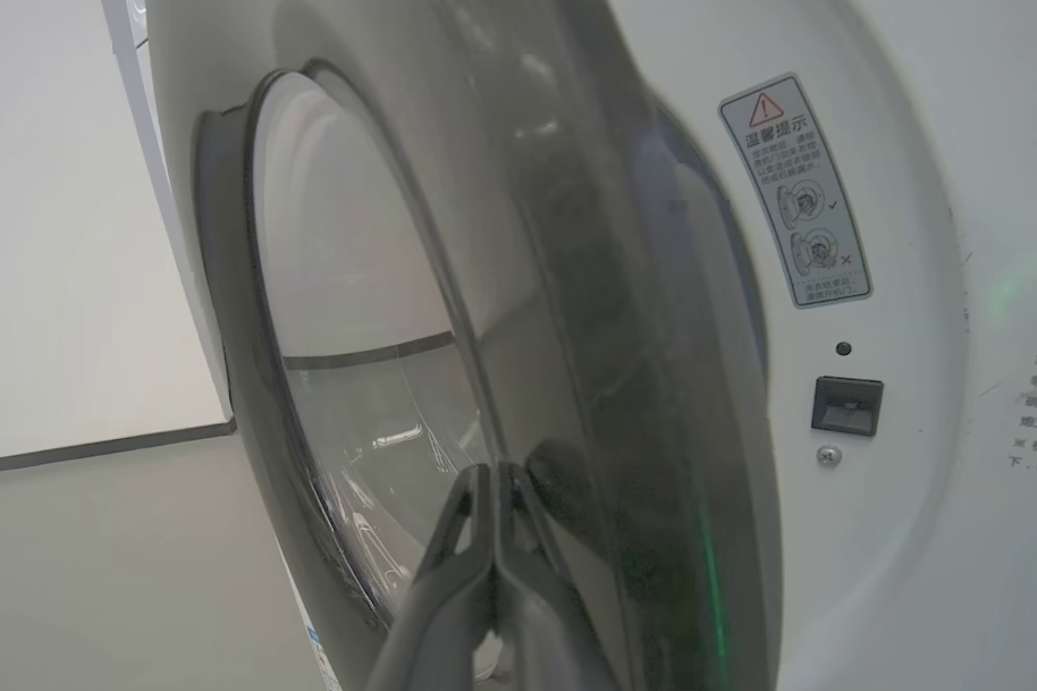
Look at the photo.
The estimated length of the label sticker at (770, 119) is 7 cm.
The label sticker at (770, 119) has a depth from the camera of 18 cm.
